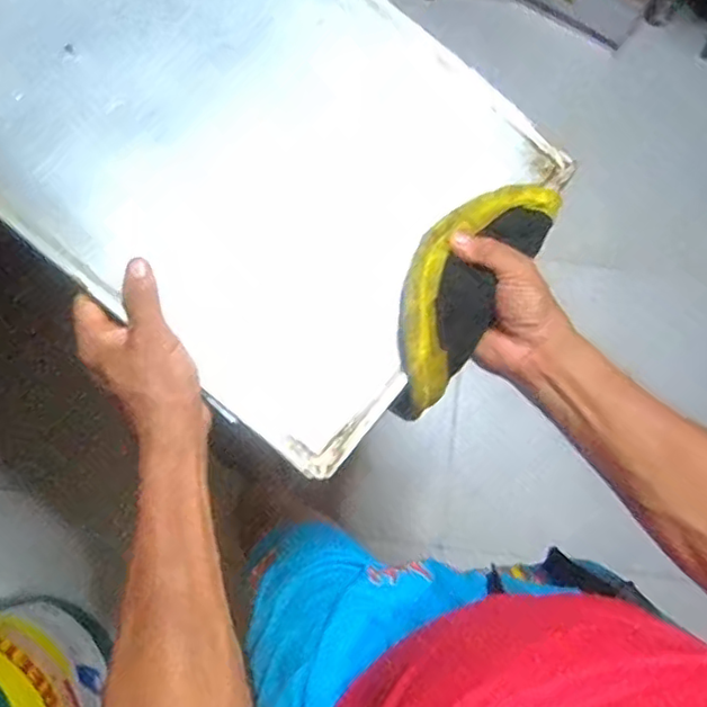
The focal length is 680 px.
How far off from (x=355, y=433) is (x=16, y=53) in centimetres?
38.4

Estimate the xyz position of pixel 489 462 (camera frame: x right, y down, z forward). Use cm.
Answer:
(25.1, 20.1, 124.9)

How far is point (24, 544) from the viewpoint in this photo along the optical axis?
137.8cm

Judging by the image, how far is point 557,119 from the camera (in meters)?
1.721

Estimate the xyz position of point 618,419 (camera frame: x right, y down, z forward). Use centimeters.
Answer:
(17.8, 4.4, 45.4)

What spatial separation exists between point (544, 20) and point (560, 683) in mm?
1497

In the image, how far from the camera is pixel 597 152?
175.0 cm

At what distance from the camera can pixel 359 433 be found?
483 mm

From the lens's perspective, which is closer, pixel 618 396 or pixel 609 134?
pixel 618 396

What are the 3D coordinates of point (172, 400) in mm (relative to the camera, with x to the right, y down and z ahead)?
(-117, 30, 438)

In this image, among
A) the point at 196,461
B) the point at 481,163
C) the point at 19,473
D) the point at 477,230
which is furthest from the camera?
the point at 19,473

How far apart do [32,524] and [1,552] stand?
75 millimetres

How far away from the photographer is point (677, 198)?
1684 mm

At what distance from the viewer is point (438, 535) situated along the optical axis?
127.5 cm

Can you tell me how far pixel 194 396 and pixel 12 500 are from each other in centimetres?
113.7

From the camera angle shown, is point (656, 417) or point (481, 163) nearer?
point (656, 417)

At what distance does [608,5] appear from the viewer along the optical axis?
1398mm

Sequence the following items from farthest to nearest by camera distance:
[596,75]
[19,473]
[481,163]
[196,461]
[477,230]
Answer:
[596,75] → [19,473] → [481,163] → [477,230] → [196,461]

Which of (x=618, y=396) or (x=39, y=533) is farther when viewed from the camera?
(x=39, y=533)

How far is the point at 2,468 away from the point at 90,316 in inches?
43.04

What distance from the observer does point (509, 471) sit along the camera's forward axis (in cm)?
123.8

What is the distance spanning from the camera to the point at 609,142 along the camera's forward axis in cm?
171.3

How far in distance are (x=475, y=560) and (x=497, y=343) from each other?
33.62 inches
